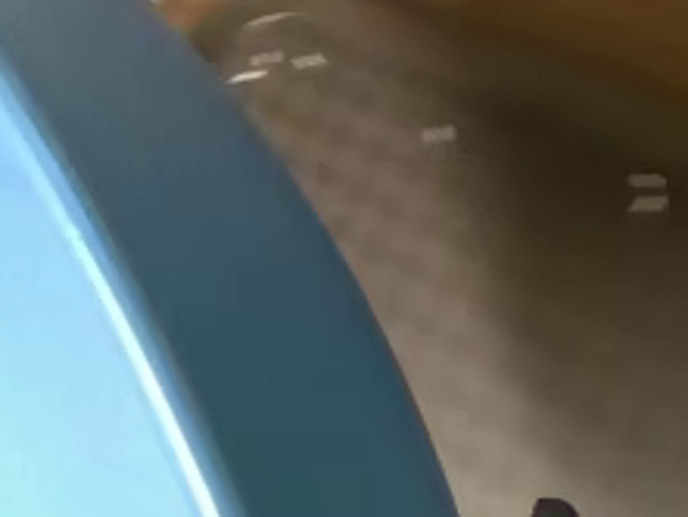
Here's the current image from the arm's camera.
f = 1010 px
Of pixel column 54, row 412 and pixel column 627, row 207, the one nearer the lens is pixel column 54, row 412.
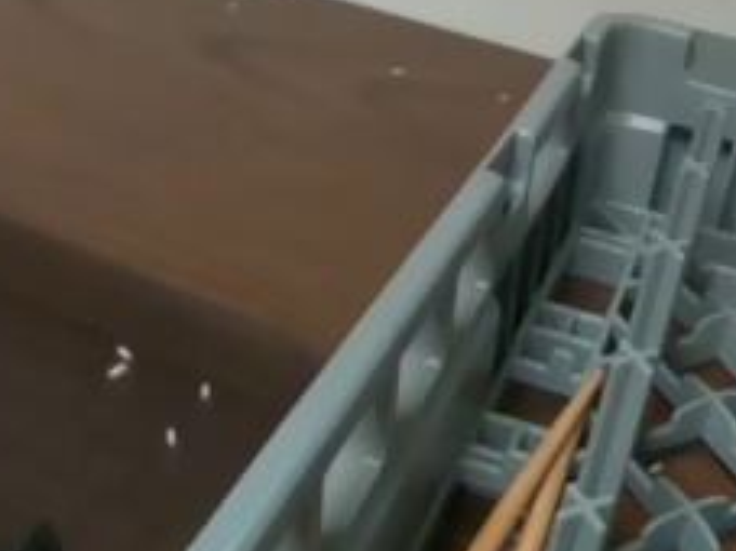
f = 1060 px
Of pixel column 419, row 124 and pixel column 552, row 536, the one nearer the lens is pixel column 552, row 536.
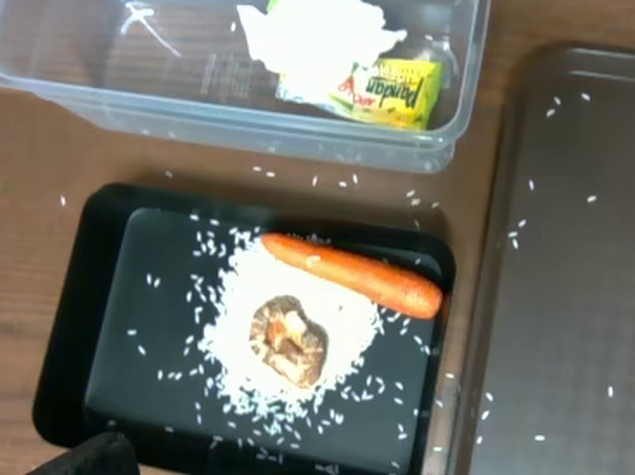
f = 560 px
Of pixel column 206, row 280 and pixel column 73, row 474, the one nearer the lens is pixel column 73, row 474.
